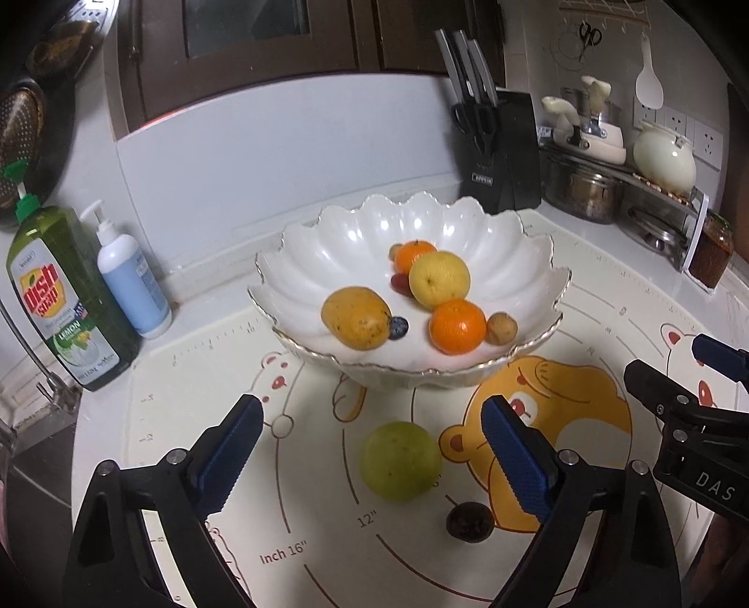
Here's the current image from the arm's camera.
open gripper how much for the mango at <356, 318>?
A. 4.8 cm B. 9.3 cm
A
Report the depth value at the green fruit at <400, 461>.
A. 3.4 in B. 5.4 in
B
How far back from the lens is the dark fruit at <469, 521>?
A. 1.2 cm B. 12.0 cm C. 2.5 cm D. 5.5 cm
B
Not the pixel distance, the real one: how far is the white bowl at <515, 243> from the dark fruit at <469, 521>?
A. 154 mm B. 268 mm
B
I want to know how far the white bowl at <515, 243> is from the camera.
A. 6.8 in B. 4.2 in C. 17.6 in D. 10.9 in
D
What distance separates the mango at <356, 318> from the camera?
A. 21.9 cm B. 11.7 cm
A
